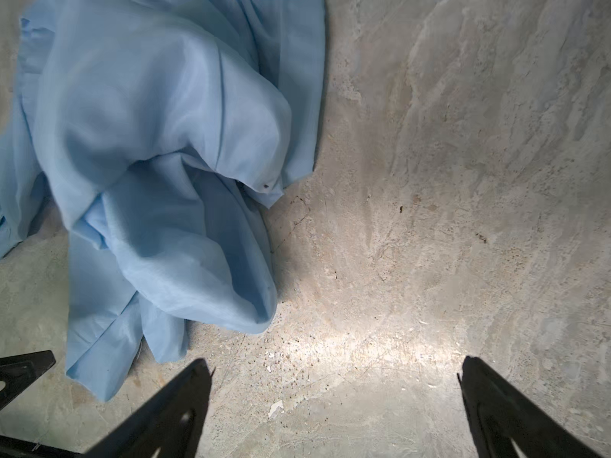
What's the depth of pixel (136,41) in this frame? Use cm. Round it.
14cm.
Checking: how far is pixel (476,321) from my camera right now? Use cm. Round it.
18cm.
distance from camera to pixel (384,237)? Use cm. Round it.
20cm.
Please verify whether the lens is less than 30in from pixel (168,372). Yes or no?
Yes.
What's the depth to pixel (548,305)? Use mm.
157mm.
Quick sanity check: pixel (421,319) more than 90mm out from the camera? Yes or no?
Yes.
